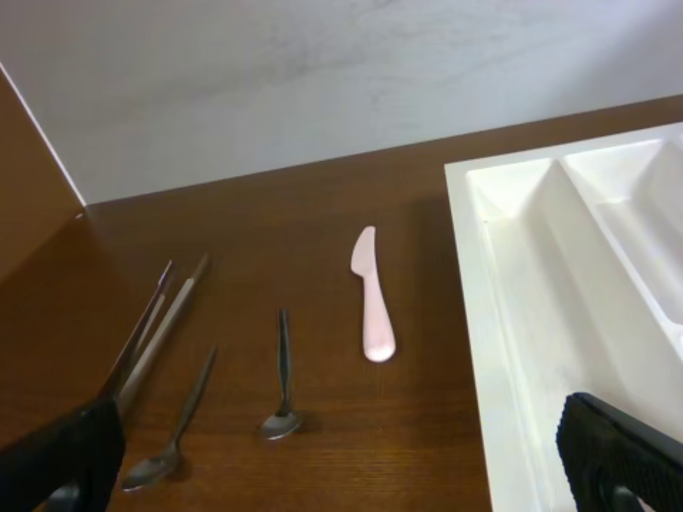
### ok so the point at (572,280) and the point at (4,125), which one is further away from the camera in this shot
The point at (4,125)

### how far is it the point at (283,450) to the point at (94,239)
0.449 m

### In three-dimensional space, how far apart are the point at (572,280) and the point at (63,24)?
0.627 m

